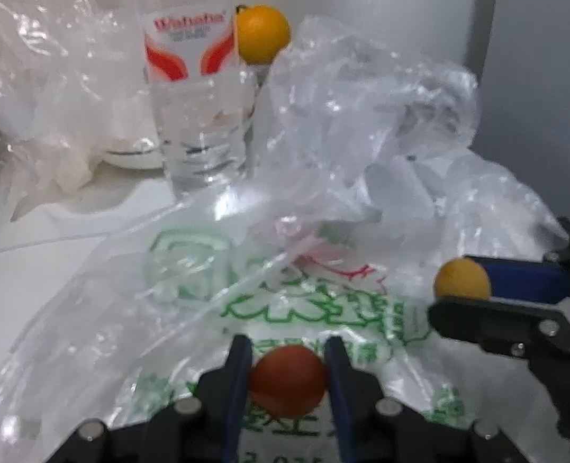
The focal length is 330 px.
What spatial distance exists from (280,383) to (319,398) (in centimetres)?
1.7

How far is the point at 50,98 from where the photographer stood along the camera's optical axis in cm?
16.2

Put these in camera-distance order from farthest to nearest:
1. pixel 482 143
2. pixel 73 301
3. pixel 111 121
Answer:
pixel 482 143
pixel 111 121
pixel 73 301

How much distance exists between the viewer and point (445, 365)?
14.4 cm

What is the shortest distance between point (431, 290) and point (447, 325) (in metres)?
0.07

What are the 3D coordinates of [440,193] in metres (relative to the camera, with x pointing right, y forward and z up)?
(0.091, 0.175, 0.024)

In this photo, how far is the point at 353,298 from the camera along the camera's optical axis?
17.3 cm

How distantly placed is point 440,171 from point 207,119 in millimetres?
149

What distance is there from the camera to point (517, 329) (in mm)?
84

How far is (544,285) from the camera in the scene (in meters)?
0.10

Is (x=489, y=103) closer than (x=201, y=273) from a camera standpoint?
No

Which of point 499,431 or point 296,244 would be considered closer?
point 499,431

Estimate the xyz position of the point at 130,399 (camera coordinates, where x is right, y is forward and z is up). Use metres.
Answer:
(-0.075, 0.128, -0.079)

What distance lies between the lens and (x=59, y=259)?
211 millimetres

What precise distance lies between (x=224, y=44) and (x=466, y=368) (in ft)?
0.75

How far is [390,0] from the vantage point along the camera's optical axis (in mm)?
498

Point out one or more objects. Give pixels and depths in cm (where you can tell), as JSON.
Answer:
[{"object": "round orange", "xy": [262, 33], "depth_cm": 37.4}, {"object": "small red tomato", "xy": [287, 380], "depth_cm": 10.0}, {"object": "white table", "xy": [40, 236], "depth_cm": 23.1}, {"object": "printed plastic bag", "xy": [288, 294], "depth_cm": 16.8}, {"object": "upright clear water bottle", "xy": [193, 66]}]

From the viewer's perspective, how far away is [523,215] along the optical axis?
0.544 feet
